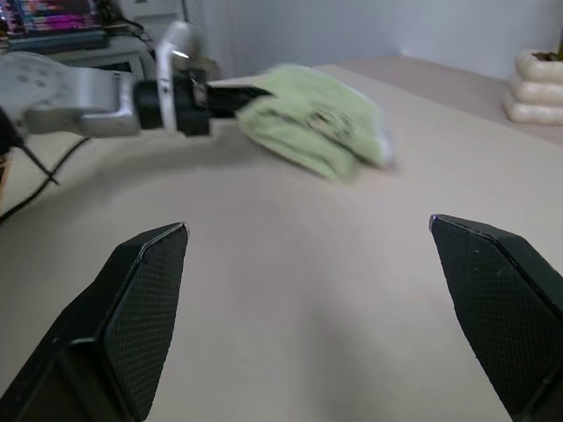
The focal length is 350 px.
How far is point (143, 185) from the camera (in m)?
0.37
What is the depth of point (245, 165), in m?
0.39
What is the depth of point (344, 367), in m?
0.18
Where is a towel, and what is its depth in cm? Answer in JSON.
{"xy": [318, 123], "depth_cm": 35.3}
